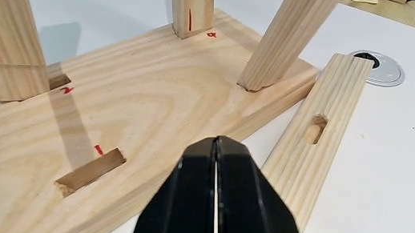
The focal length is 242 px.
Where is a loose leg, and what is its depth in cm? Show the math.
Position in the image: (312, 146)
Endpoints: (287, 127), (338, 149)
Size in pixels = √((338 - 287)² + (149 - 127)²) = 56 px
Physical size ≈ 3.7 cm
Distance from the camera = focal length × physical size / size in pixels = 242 × 3.7 / 56 = 16.0 cm
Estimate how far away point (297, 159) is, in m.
0.155
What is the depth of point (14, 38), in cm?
15.2
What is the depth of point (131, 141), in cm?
15.4
